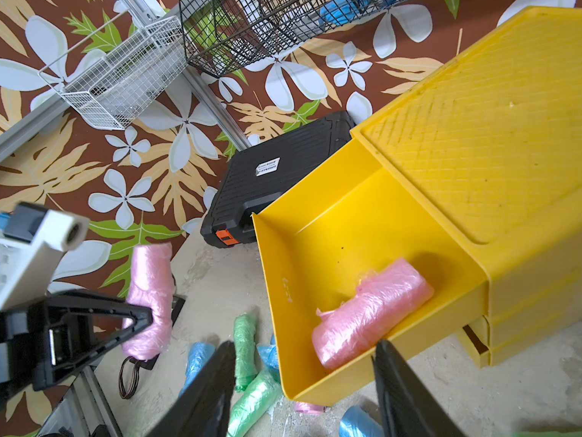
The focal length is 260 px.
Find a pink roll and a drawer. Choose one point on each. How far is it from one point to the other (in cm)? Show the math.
Pink roll: at (370, 310), depth ≈ 19.7 cm
Drawer: at (287, 266), depth ≈ 28.6 cm
Difference across the image ≈ 7.0 cm
Depth difference = 28.6 - 19.7 = 8.9 cm
Straight-line distance = √(difference across the image² + depth difference²) = √(7.0² + 8.9²) = 11.3 cm
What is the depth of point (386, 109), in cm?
26.2
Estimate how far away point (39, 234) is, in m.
0.220
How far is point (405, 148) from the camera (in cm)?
22.4
